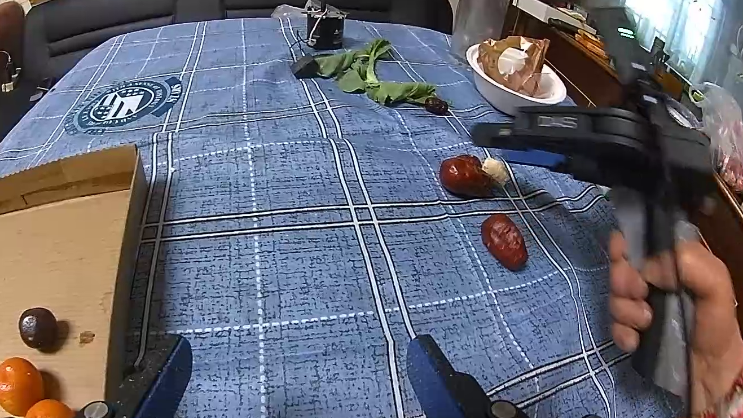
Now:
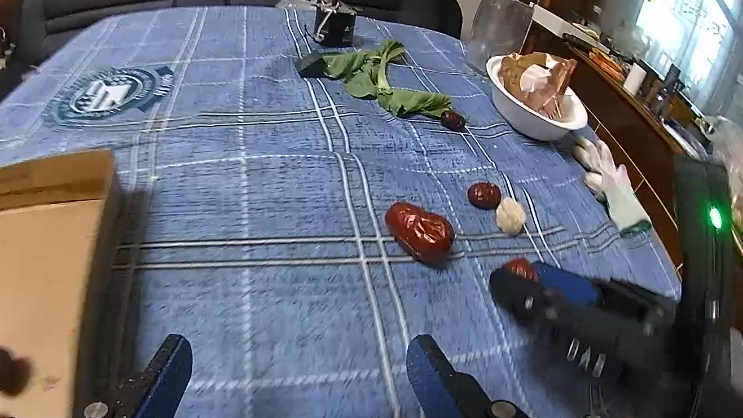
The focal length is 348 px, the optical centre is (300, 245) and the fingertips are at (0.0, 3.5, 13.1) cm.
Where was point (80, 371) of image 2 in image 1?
[114, 326]
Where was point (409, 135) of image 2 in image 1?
[395, 120]
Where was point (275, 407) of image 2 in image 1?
[283, 343]
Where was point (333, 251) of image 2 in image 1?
[330, 217]
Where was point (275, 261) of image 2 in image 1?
[280, 227]
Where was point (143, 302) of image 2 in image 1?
[169, 267]
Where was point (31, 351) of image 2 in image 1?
[69, 314]
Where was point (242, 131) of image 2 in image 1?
[246, 126]
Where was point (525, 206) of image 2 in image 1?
[505, 174]
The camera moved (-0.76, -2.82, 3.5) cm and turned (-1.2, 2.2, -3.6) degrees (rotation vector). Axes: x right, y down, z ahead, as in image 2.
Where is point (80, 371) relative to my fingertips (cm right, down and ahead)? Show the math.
Match in image 1: (114, 326)
Lens distortion: too large to triangulate
Estimated depth: about 12.1 cm
Right of the camera: about -9.5 cm
Down from the camera: about 5.4 cm
From the fingertips = (right, down, depth) - fingertips = (-9.5, 5.4, 12.1) - (0.0, 3.5, 13.1) = (-9.5, 1.9, -1.0) cm
Between the fingers? no
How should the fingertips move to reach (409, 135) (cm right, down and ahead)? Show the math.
Match in image 1: (395, 120)
Lens distortion: small
Without the rotation = (395, 120) rotated by (1.2, -2.2, 3.6) degrees = (389, 119)
Disparity in x = 389 - 409 = -20 px
Pixels from centre = 389 - 300 = 89 px
Depth = (focal length * move right - pixels from centre * move ahead) / disparity = (348 * (-0.76) - 89 * 3.5) / (-20) = (-264.48 - 311.5) / (-20) = -575.98 / (-20) = 28.8 cm
Right of the camera: about 9.7 cm
Down from the camera: about -9.9 cm
From the fingertips = (right, down, depth) - fingertips = (9.7, -9.9, 28.8) - (0.0, 3.5, 13.1) = (9.7, -13.4, 15.7) cm
Between the fingers? no
